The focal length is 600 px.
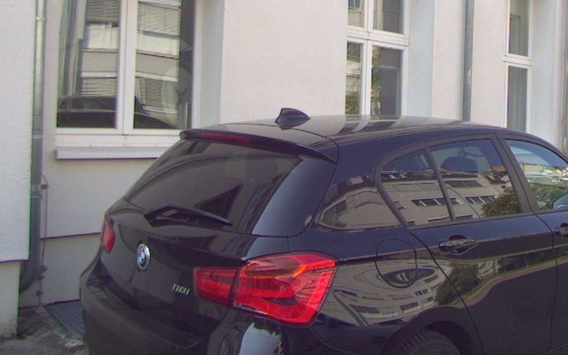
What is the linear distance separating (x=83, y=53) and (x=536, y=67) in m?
6.65

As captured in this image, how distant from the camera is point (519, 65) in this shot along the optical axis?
886 cm

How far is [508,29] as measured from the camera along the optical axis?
886 centimetres

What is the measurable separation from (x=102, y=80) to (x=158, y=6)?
2.19m

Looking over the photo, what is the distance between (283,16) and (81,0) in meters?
4.32

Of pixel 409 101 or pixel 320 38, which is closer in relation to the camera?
pixel 320 38

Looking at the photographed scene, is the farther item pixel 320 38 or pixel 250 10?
pixel 320 38

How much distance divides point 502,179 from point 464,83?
443cm

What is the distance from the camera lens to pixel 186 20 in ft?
17.9

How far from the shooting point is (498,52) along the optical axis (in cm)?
825

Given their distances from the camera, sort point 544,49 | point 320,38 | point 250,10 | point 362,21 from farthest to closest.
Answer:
point 544,49, point 362,21, point 320,38, point 250,10

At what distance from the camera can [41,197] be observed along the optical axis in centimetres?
443

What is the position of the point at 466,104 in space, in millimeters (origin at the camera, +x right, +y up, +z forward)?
(2296, 877, 7276)

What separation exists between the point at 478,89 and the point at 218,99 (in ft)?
12.5

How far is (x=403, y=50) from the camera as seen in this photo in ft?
23.2

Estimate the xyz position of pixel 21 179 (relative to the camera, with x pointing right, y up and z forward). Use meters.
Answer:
(-1.74, 0.00, 4.18)

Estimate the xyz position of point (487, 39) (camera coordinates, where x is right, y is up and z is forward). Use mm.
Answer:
(2628, 1718, 7417)

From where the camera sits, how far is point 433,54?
682cm

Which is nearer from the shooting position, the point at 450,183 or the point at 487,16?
the point at 450,183

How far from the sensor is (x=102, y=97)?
4.96 m

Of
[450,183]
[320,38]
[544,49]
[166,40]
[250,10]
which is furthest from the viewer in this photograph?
[166,40]

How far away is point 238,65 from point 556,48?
5.57 metres

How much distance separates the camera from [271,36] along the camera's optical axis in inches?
215
